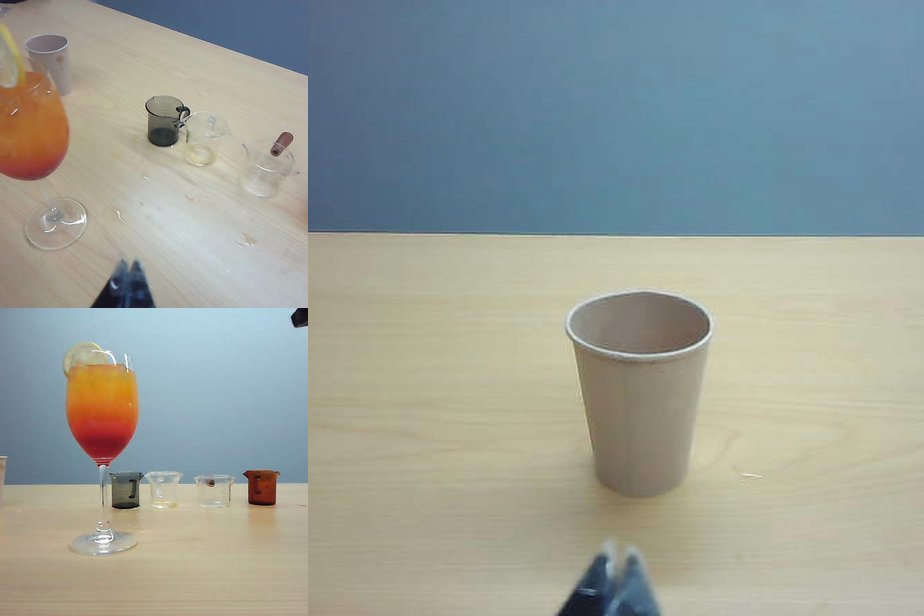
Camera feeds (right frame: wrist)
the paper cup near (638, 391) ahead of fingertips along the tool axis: 7.1 in
